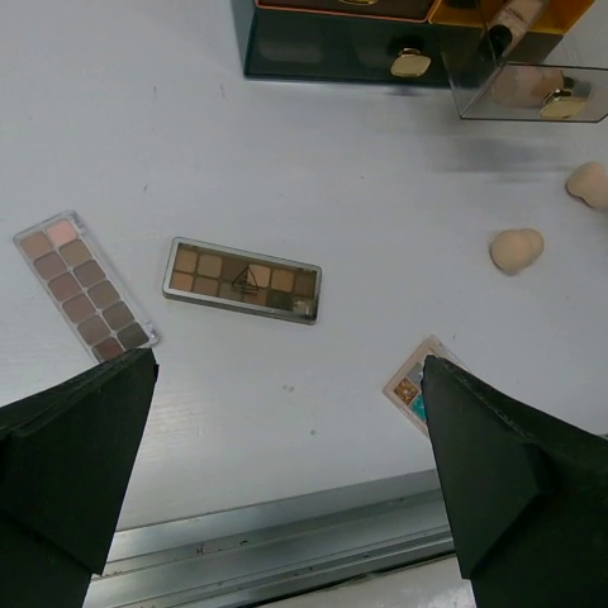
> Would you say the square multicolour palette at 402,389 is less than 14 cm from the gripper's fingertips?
No
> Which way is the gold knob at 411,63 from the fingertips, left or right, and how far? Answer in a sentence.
Relative to the jaws, the side-to-side position of the gold knob at 411,63 is 10.8 cm right.
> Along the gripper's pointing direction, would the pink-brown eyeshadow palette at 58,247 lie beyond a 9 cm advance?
Yes
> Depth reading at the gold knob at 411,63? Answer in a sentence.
Seen from the camera, the gold knob at 411,63 lies at a depth of 49.6 cm.
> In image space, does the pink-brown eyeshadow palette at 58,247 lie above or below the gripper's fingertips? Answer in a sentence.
The pink-brown eyeshadow palette at 58,247 appears above the gripper's fingertips in the 2D image.
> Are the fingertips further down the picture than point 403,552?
No.
